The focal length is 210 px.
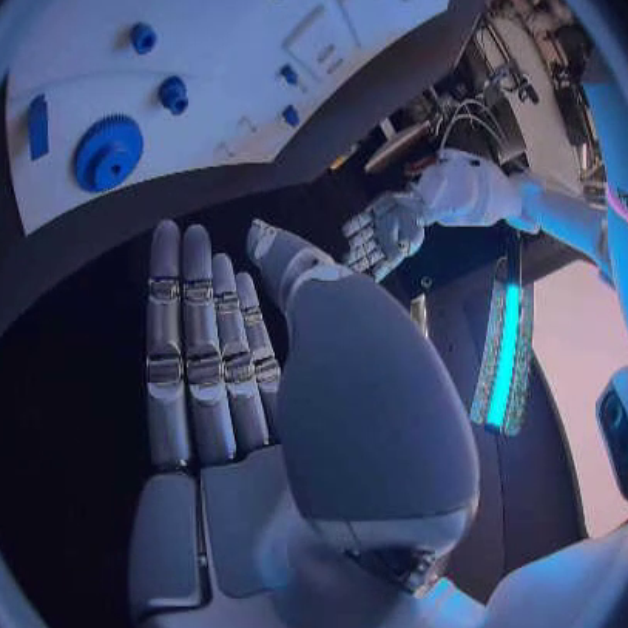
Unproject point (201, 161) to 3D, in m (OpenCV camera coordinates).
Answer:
(-0.140, -0.156, 0.212)

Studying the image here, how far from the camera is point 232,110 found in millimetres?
174

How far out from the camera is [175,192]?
0.741 feet

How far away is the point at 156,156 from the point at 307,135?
0.306 metres

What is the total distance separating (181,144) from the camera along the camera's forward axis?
0.529ft

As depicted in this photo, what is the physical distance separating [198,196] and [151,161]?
144 millimetres

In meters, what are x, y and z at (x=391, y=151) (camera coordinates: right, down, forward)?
(0.640, -1.066, 1.454)

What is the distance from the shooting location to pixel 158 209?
8.81 inches

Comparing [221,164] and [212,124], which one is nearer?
[212,124]

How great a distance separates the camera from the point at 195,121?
0.490 ft

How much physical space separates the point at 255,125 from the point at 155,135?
0.142 m

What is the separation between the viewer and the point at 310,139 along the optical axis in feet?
1.281

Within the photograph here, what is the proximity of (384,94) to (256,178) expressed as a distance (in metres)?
0.336

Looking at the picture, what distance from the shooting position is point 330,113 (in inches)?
12.92

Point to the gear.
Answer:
(107,153)

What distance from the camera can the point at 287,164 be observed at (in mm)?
444
